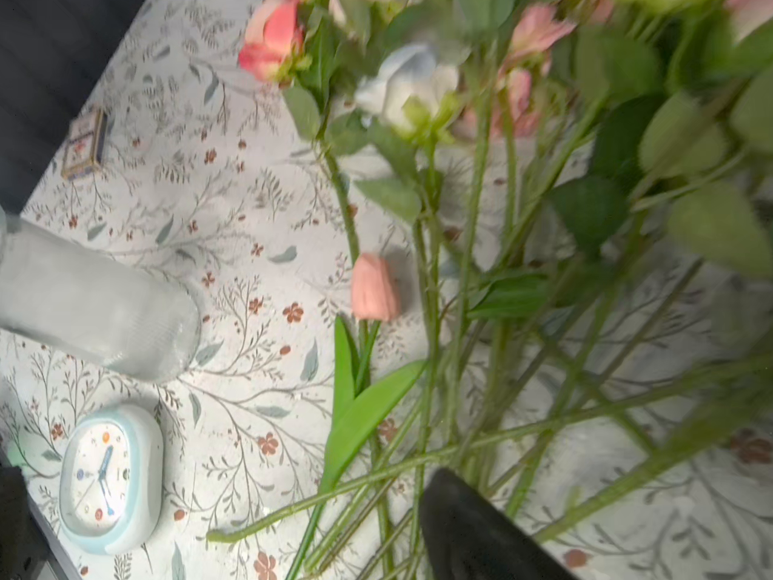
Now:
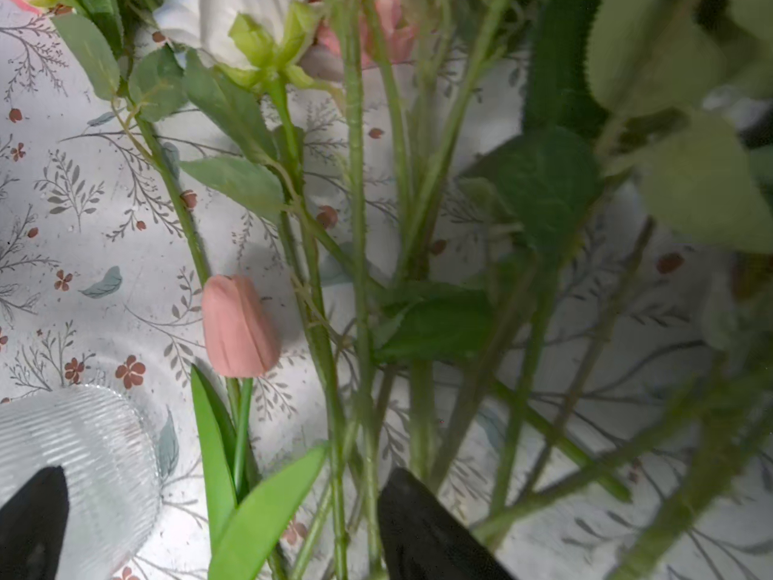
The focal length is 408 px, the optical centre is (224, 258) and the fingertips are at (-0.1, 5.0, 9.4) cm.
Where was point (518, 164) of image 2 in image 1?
[567, 192]
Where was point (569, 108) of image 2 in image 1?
[625, 171]
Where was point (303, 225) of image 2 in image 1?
[432, 231]
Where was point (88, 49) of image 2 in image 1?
[302, 108]
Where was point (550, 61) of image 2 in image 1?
[614, 139]
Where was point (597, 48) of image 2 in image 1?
[652, 136]
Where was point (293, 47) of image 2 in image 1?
[443, 118]
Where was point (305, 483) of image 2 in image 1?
[403, 388]
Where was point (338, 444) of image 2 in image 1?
[432, 368]
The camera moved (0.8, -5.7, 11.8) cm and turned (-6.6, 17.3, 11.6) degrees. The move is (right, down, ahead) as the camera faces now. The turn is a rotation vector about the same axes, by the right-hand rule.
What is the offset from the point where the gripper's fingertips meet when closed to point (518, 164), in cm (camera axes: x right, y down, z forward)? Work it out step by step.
In image 1: (567, 192)
Lens distortion: small
Corrected for the turn = (567, 192) rotated by (6.6, -17.3, -11.6) degrees = (382, 111)
Disparity in x = 382 - 518 = -136 px
Pixels from centre = 382 - 224 = 158 px
Depth = (focal length * move right - pixels from centre * move ahead) / disparity = (408 * 0.8 - 158 * 11.8) / (-136) = (326.4 - 1864.4) / (-136) = -1538 / (-136) = 11.3 cm
Right of the camera ≈ 8.2 cm
Down from the camera ≈ -2.4 cm
Offset = (right, down, depth) - fingertips = (8.2, -2.4, 11.3) - (-0.1, 5.0, 9.4) = (8.3, -7.4, 1.9) cm
Between the fingers? no
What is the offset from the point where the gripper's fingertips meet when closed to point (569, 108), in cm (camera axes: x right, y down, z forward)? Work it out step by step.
In image 1: (625, 171)
Lens distortion: small
Corrected for the turn = (625, 171) rotated by (6.6, -17.3, -11.6) degrees = (420, 87)
Disparity in x = 420 - 569 = -149 px
Pixels from centre = 420 - 224 = 196 px
Depth = (focal length * move right - pixels from centre * move ahead) / disparity = (408 * 0.8 - 196 * 11.8) / (-149) = (326.4 - 2312.8) / (-149) = -1986.4 / (-149) = 13.3 cm
Right of the camera ≈ 11.3 cm
Down from the camera ≈ -4.6 cm
Offset = (right, down, depth) - fingertips = (11.3, -4.6, 13.3) - (-0.1, 5.0, 9.4) = (11.4, -9.6, 3.9) cm
Between the fingers? no
